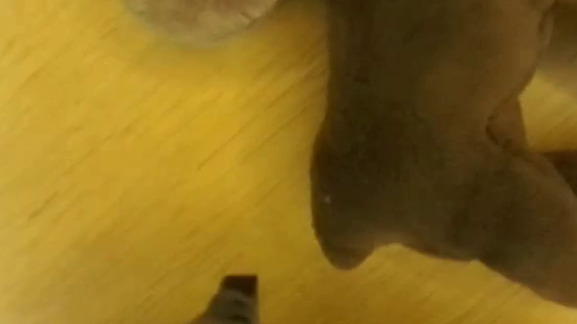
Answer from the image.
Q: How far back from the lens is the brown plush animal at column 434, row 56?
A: 17.1 centimeters.
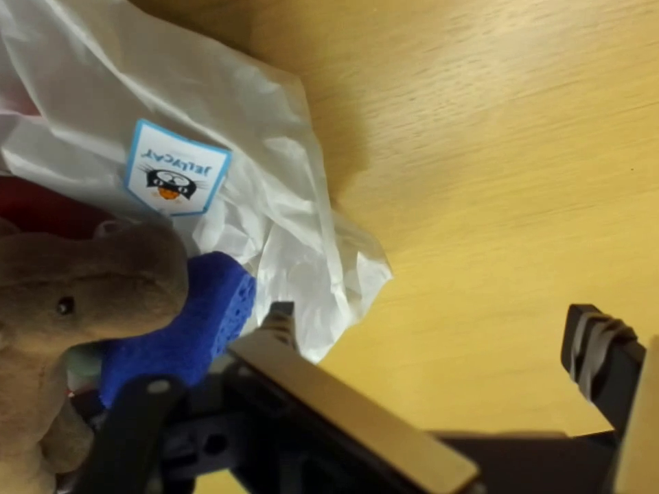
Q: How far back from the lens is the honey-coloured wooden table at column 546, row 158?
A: 29.2 centimeters.
